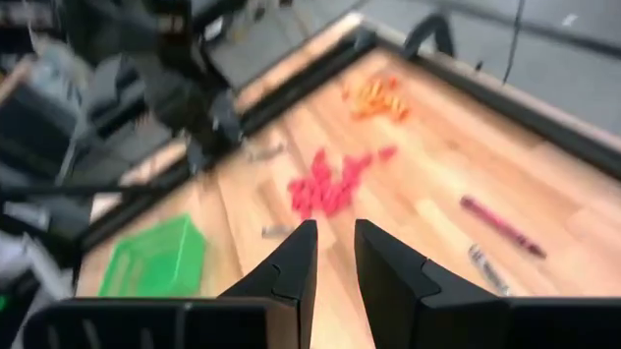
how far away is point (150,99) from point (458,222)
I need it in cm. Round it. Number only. 49
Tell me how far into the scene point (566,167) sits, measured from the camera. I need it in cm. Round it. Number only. 32
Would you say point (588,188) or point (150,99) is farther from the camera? point (150,99)
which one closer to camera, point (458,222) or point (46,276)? point (458,222)
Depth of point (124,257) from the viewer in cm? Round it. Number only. 51
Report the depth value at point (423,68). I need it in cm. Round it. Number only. 51
